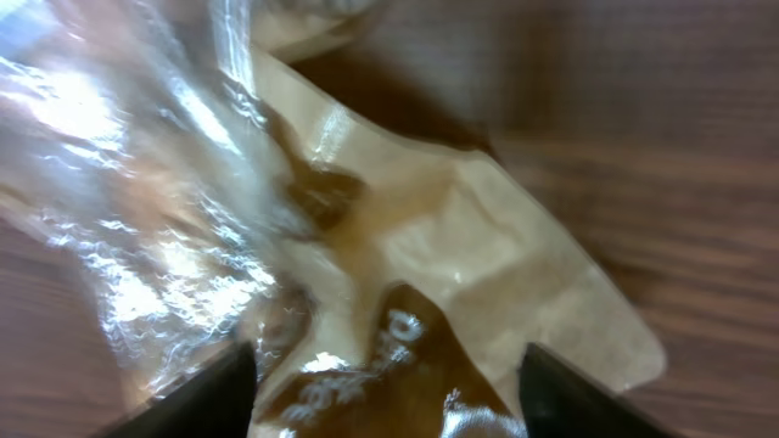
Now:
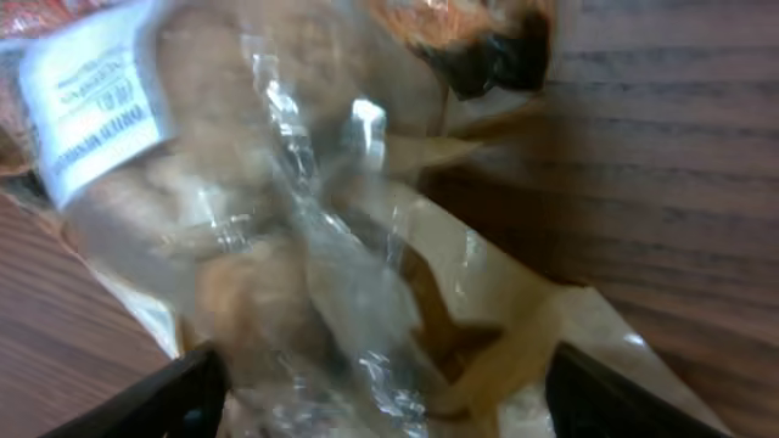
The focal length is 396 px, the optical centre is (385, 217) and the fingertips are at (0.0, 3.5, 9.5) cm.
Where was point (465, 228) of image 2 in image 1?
[332, 100]
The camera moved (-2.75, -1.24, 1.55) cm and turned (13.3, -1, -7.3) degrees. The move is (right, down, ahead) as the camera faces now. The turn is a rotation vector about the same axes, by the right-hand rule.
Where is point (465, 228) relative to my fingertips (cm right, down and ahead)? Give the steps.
Same point in image 1: (332, 100)
Lens distortion: small
Without the rotation = (332, 100) rotated by (-13.3, 1, 7.3) degrees = (350, 190)
Disparity in x = 350 - 465 = -115 px
Pixels from centre = 350 - 385 = -35 px
Depth = (focal length * move right - pixels from centre * move ahead) / disparity = (396 * (-2.75) - (-35) * 1.55) / (-115) = (-1089 - (-54.25)) / (-115) = -1034.75 / (-115) = 9.0 cm
Right of the camera = (x - centre x) * depth / focal length = (465 - 385) * 9.0 / 396 = 1.8 cm
Down from the camera = (y - centre y) * depth / focal length = (228 - 217) * 9.0 / 396 = 0.2 cm
Offset = (right, down, depth) - fingertips = (1.8, 0.2, 9.0) - (0.0, 3.5, 9.5) = (1.8, -3.3, -0.5) cm
Would closing now pinch that exact spot? no
